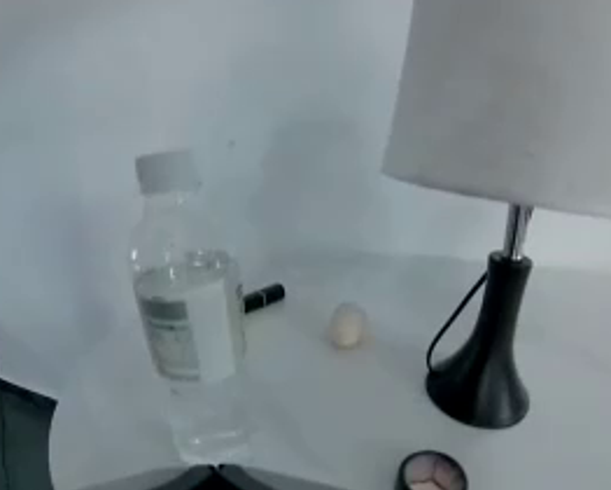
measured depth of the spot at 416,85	227 mm
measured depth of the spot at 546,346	386 mm
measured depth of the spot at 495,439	264 mm
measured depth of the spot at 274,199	679 mm
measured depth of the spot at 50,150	768 mm
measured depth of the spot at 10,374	1174 mm
